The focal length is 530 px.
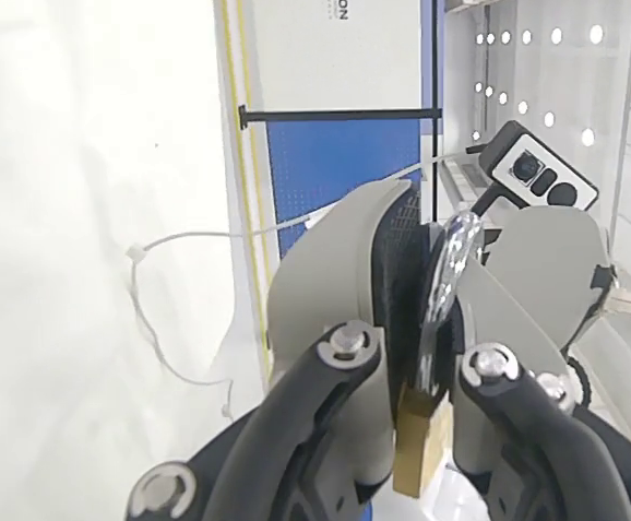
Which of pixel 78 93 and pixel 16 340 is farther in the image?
pixel 78 93

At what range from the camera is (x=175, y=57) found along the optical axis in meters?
0.464

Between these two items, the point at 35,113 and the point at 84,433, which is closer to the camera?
the point at 35,113

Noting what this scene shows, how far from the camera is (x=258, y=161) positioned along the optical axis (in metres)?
3.375

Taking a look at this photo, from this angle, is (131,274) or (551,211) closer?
(551,211)

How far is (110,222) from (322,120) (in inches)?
114.78

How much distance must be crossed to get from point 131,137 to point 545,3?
10560 mm

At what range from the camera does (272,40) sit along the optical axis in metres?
3.026

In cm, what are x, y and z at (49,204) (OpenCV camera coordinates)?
(-13.8, -3.0, 30.4)

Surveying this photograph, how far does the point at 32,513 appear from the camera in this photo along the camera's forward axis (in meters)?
0.298

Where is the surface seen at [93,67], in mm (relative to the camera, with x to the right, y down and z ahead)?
(-132, -116, 337)

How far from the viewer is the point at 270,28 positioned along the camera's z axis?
299.5 centimetres

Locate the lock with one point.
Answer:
(416, 448)

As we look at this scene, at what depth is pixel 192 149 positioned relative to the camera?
0.523m

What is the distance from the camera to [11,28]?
26.4 cm

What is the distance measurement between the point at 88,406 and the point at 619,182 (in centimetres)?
1011.4

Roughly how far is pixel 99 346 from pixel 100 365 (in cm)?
1.2

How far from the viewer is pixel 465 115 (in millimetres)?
9767
